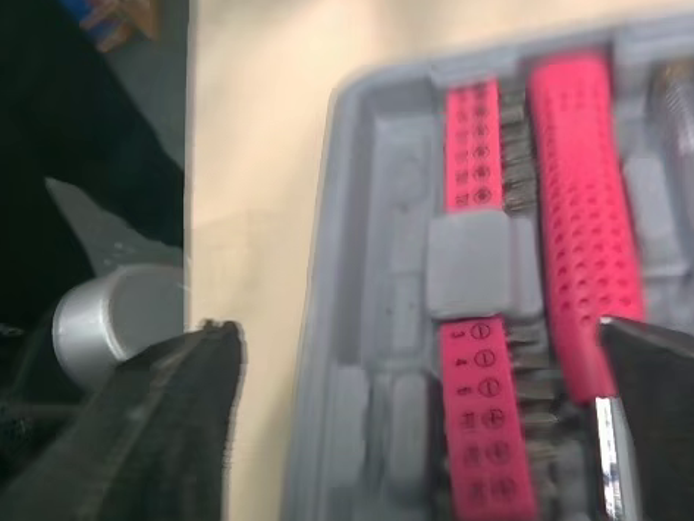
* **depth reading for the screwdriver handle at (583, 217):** 5.7 inches.
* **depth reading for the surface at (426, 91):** 7.5 inches.
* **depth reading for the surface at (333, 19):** 10.4 inches.
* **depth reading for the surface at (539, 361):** 5.4 inches.
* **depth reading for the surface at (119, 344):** 13.3 inches.
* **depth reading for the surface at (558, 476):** 4.9 inches.
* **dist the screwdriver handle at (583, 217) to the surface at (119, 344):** 10.8 inches.
